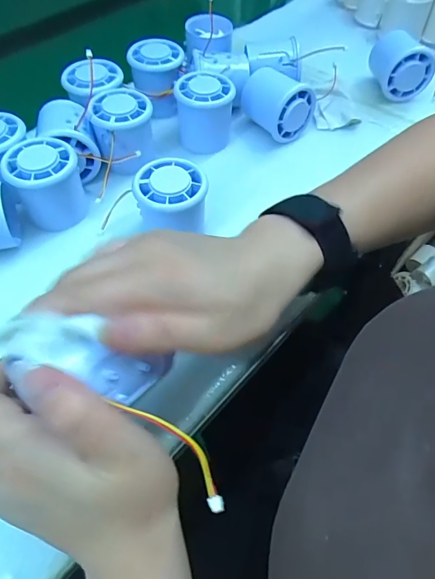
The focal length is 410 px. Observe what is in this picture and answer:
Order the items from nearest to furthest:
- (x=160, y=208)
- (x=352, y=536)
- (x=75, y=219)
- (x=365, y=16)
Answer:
(x=352, y=536) → (x=160, y=208) → (x=75, y=219) → (x=365, y=16)

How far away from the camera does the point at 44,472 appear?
153 mm

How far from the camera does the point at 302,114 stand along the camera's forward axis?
0.406 m

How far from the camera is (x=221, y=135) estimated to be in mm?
413

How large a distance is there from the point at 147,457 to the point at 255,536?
219mm

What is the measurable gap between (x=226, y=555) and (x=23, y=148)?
355mm

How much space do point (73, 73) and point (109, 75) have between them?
33 mm

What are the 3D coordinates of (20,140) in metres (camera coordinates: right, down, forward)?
(-0.158, -0.120, 0.329)

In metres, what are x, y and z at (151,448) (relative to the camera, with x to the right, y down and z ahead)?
(-0.026, 0.064, 0.164)

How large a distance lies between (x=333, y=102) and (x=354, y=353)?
0.339m

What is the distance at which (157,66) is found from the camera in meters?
0.399

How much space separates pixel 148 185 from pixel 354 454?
0.230 m

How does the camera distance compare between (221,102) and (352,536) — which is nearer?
(352,536)

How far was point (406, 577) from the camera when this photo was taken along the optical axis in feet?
0.413

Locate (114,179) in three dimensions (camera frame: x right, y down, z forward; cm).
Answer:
(-9.7, -10.4, 38.3)

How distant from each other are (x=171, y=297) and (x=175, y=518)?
0.096 m

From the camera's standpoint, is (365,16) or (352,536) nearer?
(352,536)

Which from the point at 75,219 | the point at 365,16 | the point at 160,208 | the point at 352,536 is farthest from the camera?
the point at 365,16

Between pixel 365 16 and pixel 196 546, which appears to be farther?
pixel 365 16

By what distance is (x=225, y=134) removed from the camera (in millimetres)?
414

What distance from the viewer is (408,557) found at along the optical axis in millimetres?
128

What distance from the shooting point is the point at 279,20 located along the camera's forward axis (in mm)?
590

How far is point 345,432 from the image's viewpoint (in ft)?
0.576
